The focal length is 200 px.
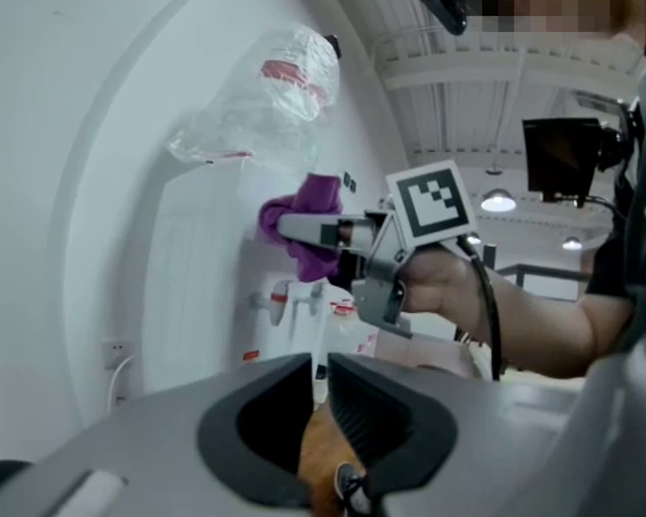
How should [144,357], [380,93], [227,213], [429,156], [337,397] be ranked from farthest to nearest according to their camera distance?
[429,156], [380,93], [144,357], [227,213], [337,397]

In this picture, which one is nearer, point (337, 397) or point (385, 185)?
point (337, 397)

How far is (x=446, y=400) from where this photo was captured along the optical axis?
0.183 ft

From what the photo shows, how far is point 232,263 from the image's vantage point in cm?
21.0

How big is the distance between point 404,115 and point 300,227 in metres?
3.02

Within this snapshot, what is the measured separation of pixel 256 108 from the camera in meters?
0.28

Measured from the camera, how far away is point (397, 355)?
69.07 inches

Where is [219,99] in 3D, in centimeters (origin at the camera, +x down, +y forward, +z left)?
(-29.1, 27.7, 18.4)

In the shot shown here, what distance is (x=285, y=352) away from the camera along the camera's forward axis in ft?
1.22

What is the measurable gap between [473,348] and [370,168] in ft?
7.44

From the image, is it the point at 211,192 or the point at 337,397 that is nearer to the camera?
the point at 337,397

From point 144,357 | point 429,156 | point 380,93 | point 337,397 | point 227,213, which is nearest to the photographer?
point 337,397

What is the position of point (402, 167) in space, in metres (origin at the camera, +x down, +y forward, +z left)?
(-1.376, 2.797, -1.224)

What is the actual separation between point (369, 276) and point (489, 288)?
0.11 metres

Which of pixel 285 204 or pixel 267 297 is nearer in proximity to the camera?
pixel 285 204

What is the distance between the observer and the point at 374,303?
0.594 feet

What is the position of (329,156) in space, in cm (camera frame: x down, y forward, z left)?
(-62.0, 114.0, -4.6)

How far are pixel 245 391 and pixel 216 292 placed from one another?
0.16 metres

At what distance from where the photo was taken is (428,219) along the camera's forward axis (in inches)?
5.81

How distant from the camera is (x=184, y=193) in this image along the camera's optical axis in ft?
0.88

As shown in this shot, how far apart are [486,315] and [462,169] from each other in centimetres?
367.6

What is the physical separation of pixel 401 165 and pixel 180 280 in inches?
123.92

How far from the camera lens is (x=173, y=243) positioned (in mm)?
267
